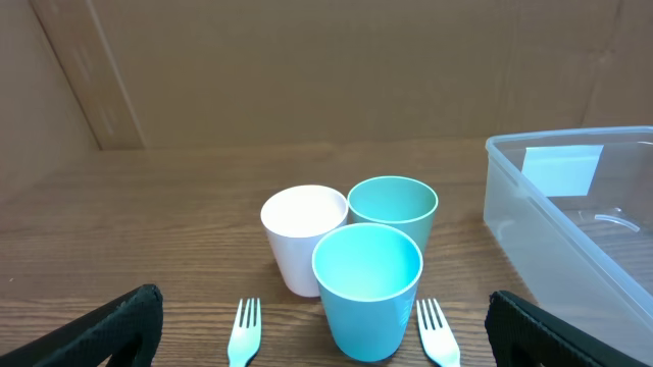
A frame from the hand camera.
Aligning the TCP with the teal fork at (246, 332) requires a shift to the left.
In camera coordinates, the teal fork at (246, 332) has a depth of 27 centimeters.
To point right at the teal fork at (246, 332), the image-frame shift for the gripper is down.
